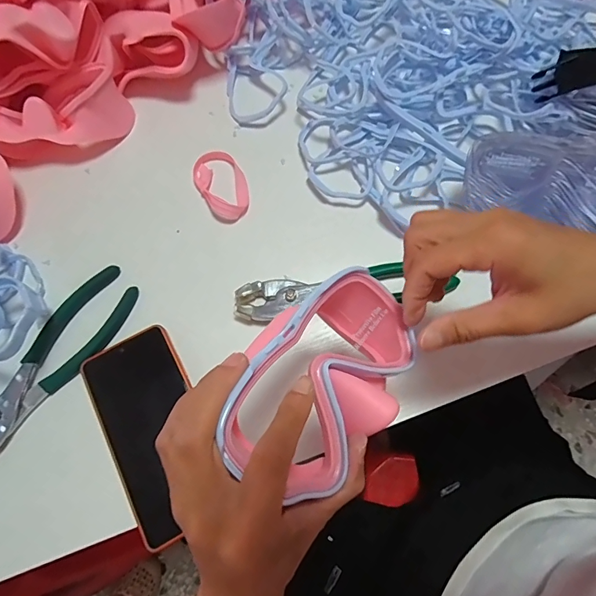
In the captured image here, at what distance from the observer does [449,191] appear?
40.7cm

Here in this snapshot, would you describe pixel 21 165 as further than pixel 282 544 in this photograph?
Yes

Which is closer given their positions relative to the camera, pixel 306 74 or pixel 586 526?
pixel 586 526

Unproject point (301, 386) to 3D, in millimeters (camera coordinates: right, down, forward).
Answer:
(2, 46, 212)

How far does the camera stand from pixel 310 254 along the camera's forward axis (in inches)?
21.98

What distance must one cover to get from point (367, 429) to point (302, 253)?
14.20 inches

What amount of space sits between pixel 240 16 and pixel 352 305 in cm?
35.5

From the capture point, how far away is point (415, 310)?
0.250 meters

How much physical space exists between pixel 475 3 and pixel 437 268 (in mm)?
378

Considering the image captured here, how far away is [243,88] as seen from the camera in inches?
18.50

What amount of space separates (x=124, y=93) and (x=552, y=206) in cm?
46.3

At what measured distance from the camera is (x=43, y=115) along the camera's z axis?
1.350 feet

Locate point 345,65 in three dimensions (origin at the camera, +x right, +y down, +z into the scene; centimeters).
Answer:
(5.3, -26.1, 45.7)

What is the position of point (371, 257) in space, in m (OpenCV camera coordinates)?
(0.102, -0.056, 0.560)

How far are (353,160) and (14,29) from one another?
0.335 meters

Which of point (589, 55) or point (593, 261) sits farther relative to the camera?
point (589, 55)

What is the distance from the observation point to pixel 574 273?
21.1cm

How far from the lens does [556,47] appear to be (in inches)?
17.51

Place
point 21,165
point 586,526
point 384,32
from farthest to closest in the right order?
point 384,32
point 21,165
point 586,526

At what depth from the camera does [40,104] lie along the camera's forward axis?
1.331 ft

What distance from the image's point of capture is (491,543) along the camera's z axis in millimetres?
361

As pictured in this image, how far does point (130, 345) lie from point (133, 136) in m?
0.246

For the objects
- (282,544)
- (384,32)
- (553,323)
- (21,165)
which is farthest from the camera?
(384,32)
